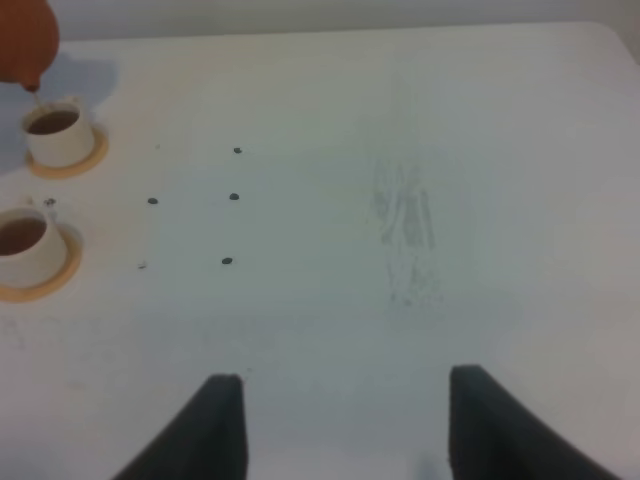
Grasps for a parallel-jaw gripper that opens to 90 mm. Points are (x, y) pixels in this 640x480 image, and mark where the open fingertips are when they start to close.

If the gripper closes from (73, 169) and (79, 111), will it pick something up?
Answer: Yes

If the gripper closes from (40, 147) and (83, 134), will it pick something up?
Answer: No

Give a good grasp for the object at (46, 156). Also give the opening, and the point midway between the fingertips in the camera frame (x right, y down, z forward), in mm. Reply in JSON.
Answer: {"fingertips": [[17, 155], [105, 127]], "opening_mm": 76, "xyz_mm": [-222, -89, 527]}

